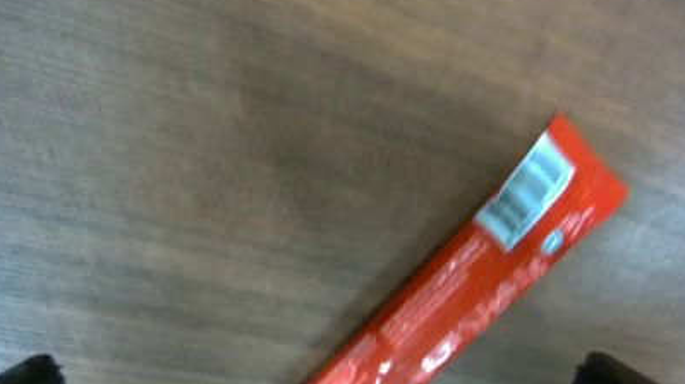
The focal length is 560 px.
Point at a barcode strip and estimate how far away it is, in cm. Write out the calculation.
Pixel: (536, 184)
Edges: (494, 234), (560, 153)
Size in the image = √((560 − 494)² + (234 − 153)²) = 104 px
True size ≈ 3.2 cm
Distance = focal length × true size / size in the image = 560 × 3.2 / 104 = 17.2 cm
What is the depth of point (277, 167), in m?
0.15
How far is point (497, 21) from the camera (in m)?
0.16
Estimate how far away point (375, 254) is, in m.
0.16
